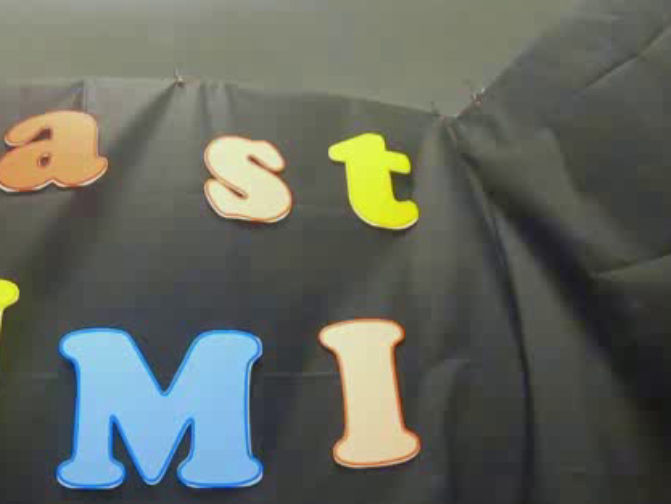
[request] Which is further off, point (229, 264) or point (168, 103)?
[reply] point (168, 103)
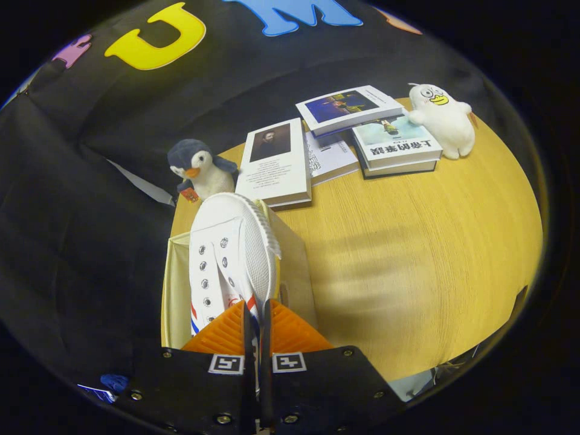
[request] Which is further off, point (297, 206) or point (125, 250)?
[reply] point (125, 250)
